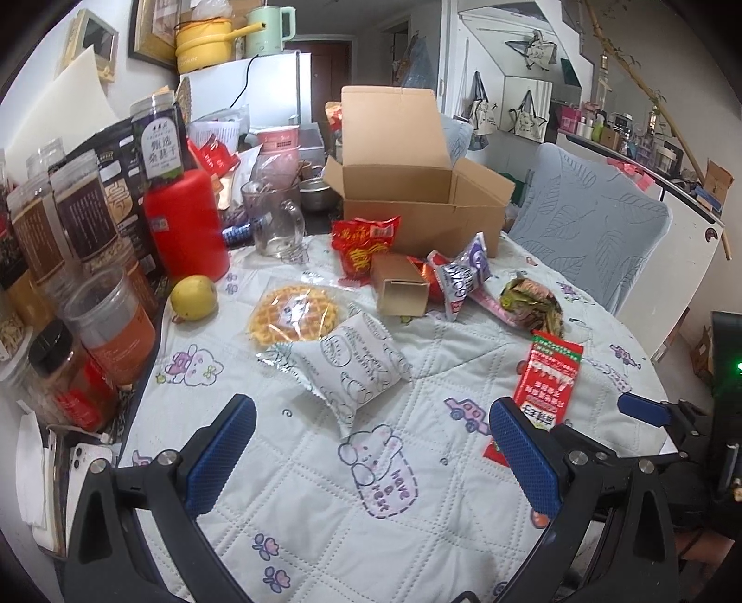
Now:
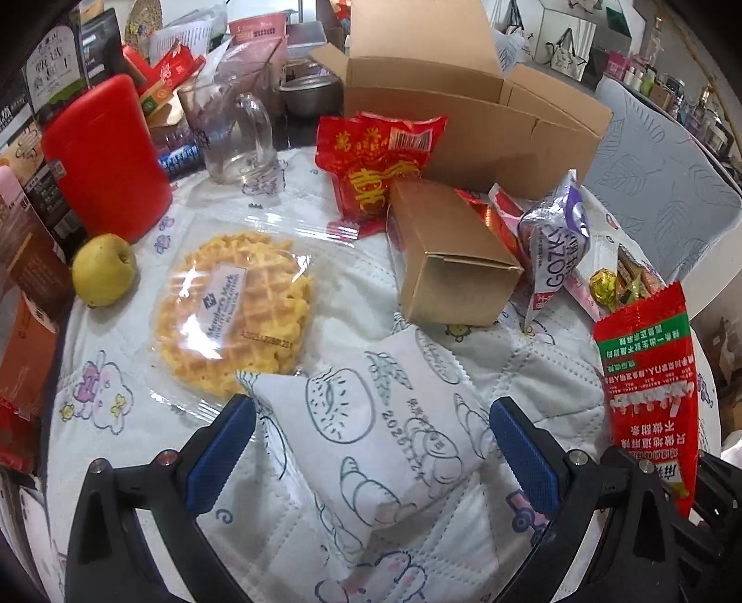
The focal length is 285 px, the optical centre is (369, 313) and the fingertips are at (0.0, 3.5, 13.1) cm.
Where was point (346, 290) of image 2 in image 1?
[352, 308]
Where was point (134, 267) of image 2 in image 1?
[216, 299]
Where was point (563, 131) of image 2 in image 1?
[475, 209]
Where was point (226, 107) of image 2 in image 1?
[262, 201]
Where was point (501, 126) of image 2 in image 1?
[433, 215]
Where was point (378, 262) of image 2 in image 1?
[366, 296]
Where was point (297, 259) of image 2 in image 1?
[329, 296]
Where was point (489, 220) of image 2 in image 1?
[425, 270]
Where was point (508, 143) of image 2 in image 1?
[441, 223]
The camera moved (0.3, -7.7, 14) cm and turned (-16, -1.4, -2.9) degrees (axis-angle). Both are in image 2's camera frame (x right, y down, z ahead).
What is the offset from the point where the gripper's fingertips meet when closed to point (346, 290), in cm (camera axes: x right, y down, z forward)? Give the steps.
Same point in image 1: (352, 308)
Lens distortion: small
Without the rotation = (352, 308) rotated by (16, 1.4, 2.9) degrees = (361, 225)
Parallax in y = 225 − 290 = -65 px
Pixels from centre = 225 − 313 = -88 px
Depth = (focal length × move down − pixels from centre × move ahead) ÷ parallax = (285 × (-7.7) − (-88) × 14) ÷ (-65) = (-2194.5 − (-1232)) ÷ (-65) = -962.5 ÷ (-65) = 14.8 cm
Right of the camera = (x − centre x) × depth ÷ focal length = (346 − 369) × 14.8 ÷ 285 = -1.2 cm
Down from the camera = (y − centre y) × depth ÷ focal length = (290 − 313) × 14.8 ÷ 285 = -1.2 cm
Offset = (right, down, depth) − fingertips = (-1.2, -1.2, 14.8) − (0.0, 3.5, 13.1) = (-1.2, -4.7, 1.7) cm
Between the fingers? no
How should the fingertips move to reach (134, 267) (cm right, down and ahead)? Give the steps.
Same point in image 1: (216, 299)
Lens distortion: too large to triangulate
Estimated depth ≈ 15.8 cm
Right of the camera ≈ -17.7 cm
Down from the camera ≈ -3.5 cm
Offset = (right, down, depth) − fingertips = (-17.7, -3.5, 15.8) − (0.0, 3.5, 13.1) = (-17.7, -7.0, 2.7) cm
Between the fingers? no
